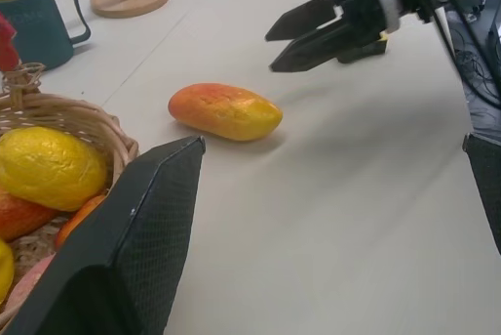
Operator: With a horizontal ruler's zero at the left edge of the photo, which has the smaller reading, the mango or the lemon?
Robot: The lemon.
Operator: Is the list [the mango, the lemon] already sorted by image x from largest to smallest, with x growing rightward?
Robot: Yes.
